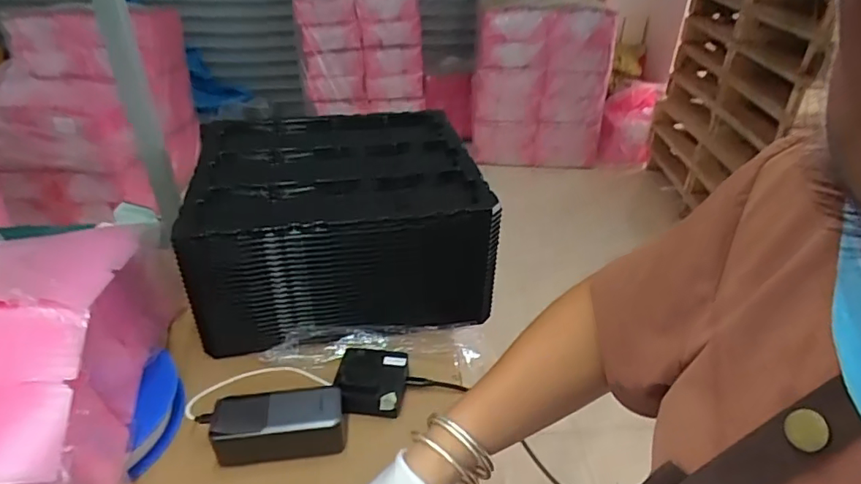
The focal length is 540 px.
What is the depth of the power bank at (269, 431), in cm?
56.7
